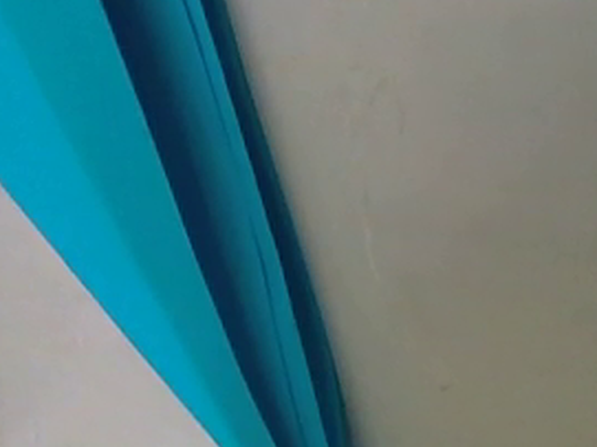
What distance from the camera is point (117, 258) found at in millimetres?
103

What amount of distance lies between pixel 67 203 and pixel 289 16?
0.150 ft

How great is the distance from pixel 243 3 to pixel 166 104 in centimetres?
1.4

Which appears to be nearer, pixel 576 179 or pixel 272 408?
pixel 576 179

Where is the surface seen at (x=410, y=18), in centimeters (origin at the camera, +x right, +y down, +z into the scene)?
(0.8, -1.5, 6.6)

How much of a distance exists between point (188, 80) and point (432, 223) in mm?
28

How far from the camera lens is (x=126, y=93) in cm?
9.0

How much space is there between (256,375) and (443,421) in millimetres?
21

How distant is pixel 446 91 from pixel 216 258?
0.106ft

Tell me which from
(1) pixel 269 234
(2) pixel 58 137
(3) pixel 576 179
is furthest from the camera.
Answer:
(2) pixel 58 137

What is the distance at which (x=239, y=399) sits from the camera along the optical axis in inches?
3.69

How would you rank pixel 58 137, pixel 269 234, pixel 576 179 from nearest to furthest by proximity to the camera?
pixel 576 179 → pixel 269 234 → pixel 58 137

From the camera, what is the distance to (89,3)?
0.089 metres

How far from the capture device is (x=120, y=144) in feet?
0.308

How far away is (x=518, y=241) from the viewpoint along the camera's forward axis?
67 mm

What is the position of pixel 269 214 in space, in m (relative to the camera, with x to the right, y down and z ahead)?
(-0.003, -0.001, 0.084)

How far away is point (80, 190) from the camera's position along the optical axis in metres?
0.103

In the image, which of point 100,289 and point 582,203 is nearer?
point 582,203

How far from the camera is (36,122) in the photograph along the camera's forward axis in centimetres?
10.6

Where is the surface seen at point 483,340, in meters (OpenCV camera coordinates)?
(0.015, 0.010, 0.072)

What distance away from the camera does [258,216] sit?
0.268 feet

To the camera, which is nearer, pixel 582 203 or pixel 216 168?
pixel 582 203
